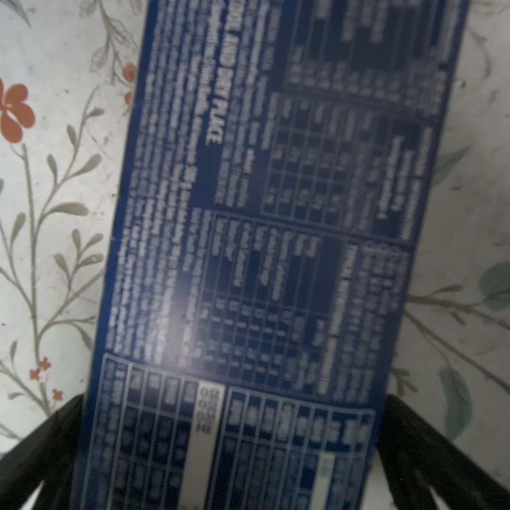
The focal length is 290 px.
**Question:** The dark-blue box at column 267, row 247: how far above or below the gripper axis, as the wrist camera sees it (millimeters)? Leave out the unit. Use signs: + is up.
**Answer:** 60

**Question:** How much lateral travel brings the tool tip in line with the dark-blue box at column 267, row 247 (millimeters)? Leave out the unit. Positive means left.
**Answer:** -7

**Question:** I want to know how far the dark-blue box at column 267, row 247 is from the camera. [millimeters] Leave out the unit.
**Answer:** 62

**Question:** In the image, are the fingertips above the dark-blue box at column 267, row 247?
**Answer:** no

